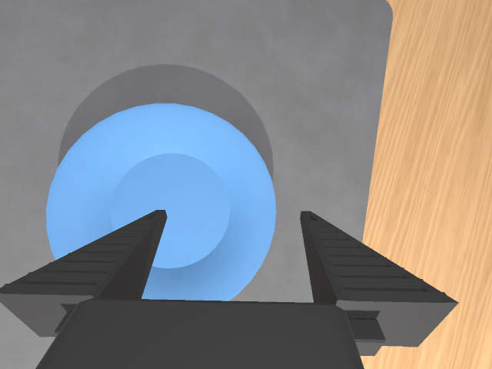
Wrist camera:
Q1. I'm aiming for the plate at x=178, y=180: left or right from here?
A1. Left.

Q2. Where's the spot at pixel x=447, y=347 relative to the claw, left or right?
A2. Right.

Q3. How far left/right must the TCP travel to sit in line with the spot at pixel x=14, y=268? No need to be exact.
A3. 16cm to the left.

Q4. Along the approach vector, what's the offset from the TCP to the plate at x=178, y=180? No need to be exact.
A4. 7cm.

Q5. Is 5cm more than the distance from the fingertips to the spot at pixel x=256, y=211? Return a boolean.
A5. False

Q6. With 3.3cm more along my pointing direction, would I still be short of the spot at pixel x=447, y=347? Return a boolean.
A6. False

